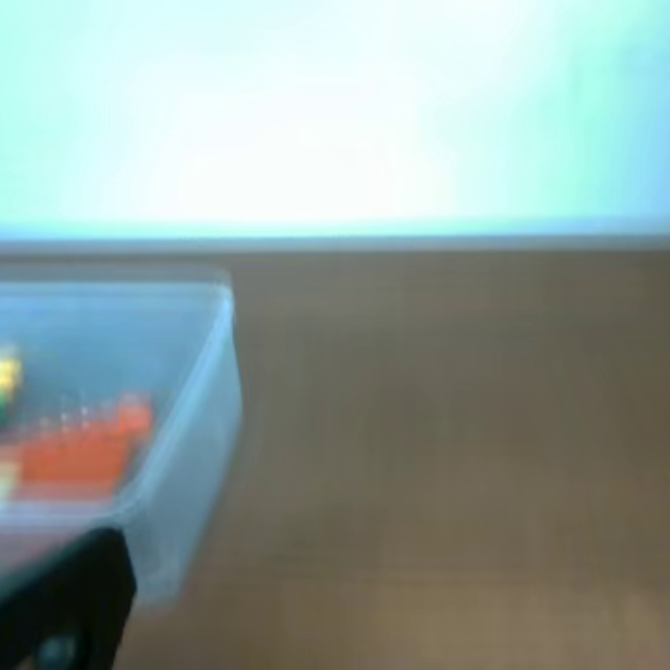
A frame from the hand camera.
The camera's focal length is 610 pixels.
Q1. In this picture, the container near [116, 332] is left of the gripper or right?
A1. Left.

Q2. At what distance from the camera does the container near [116, 332] appear?
A2. About 43 cm.

